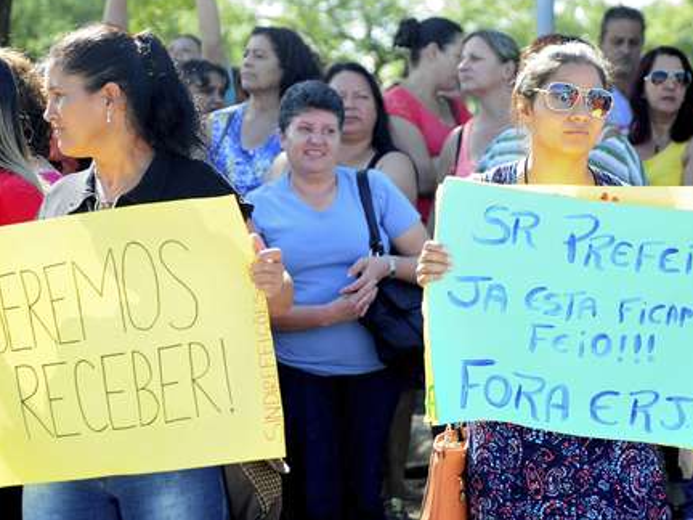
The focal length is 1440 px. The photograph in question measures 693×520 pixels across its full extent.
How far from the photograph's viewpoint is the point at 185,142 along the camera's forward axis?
12.4ft

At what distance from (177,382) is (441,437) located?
751mm

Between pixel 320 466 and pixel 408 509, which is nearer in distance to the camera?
pixel 320 466

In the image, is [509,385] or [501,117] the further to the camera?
[501,117]

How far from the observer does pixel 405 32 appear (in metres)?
7.39

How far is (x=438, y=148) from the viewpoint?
691cm

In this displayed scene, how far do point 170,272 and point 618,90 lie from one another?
3986 mm

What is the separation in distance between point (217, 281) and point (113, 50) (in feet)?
2.16

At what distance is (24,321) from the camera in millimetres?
3734

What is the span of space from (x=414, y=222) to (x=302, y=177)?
0.43 meters

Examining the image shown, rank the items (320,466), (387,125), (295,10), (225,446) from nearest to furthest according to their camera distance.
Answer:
1. (225,446)
2. (320,466)
3. (387,125)
4. (295,10)

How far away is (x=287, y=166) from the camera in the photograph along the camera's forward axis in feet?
17.3

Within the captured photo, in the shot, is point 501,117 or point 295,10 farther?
point 295,10

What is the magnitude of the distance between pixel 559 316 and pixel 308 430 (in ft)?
4.82

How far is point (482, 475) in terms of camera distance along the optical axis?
3.79 metres

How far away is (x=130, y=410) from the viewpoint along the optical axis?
368 centimetres

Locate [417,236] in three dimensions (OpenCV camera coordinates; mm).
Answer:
(255, -83, 5133)

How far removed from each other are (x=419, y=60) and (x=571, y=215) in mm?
3601

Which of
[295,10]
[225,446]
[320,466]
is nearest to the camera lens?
[225,446]

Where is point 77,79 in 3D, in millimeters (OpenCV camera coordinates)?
(-688, -462, 3692)

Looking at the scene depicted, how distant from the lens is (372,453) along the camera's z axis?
16.5 feet

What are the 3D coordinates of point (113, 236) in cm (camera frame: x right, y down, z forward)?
(-59, -6, 366)

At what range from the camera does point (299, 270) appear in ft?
16.6
